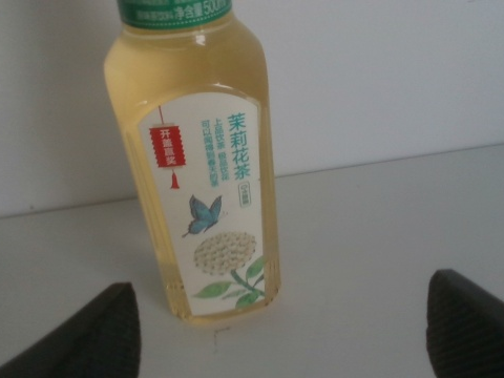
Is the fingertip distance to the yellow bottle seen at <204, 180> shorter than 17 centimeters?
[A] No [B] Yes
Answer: B
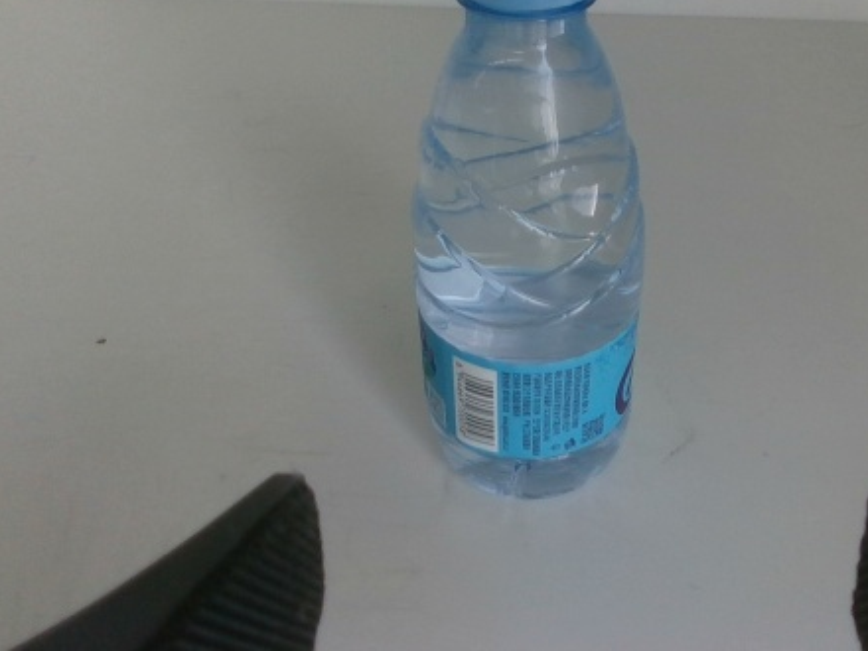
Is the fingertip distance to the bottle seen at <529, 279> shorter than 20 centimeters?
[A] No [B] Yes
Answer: B
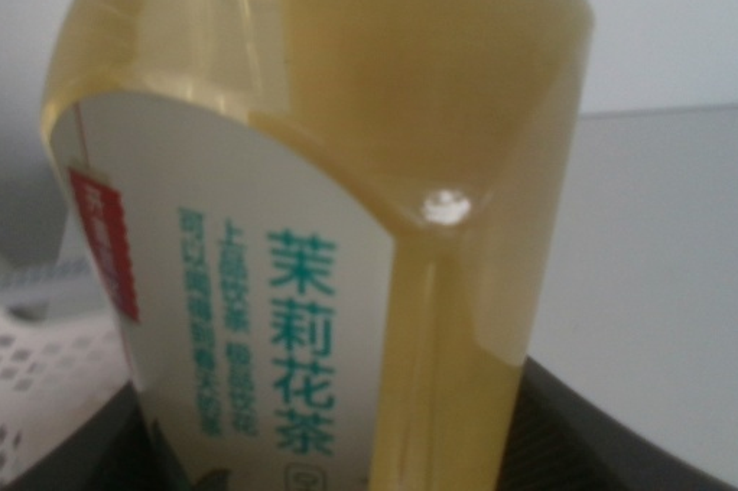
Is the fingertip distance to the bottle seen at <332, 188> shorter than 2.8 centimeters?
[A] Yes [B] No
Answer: B
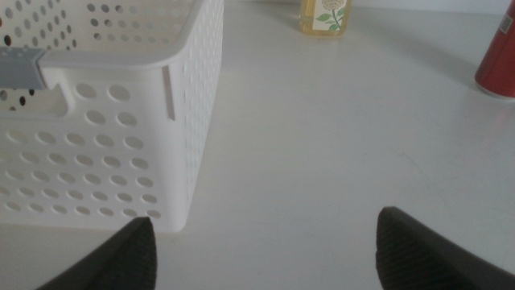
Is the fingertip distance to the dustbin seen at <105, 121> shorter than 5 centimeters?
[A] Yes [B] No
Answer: B
